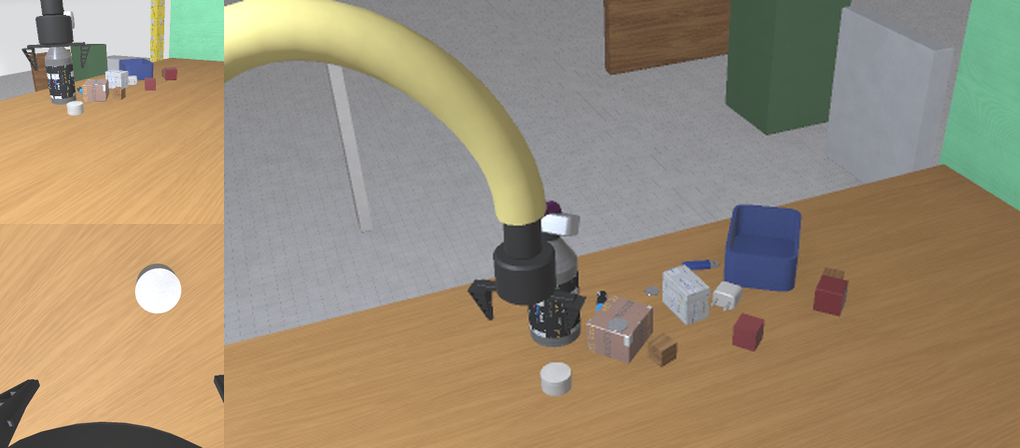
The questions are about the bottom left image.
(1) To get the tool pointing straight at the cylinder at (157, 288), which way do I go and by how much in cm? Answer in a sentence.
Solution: Lining the jaws up with the cylinder at (157, 288) requires a translation of 2.1 cm right and 2.5 cm up.
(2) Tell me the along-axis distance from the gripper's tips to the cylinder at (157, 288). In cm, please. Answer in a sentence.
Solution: For the fingertips to be even with the cylinder at (157, 288), the arm must advance 8.3 cm.
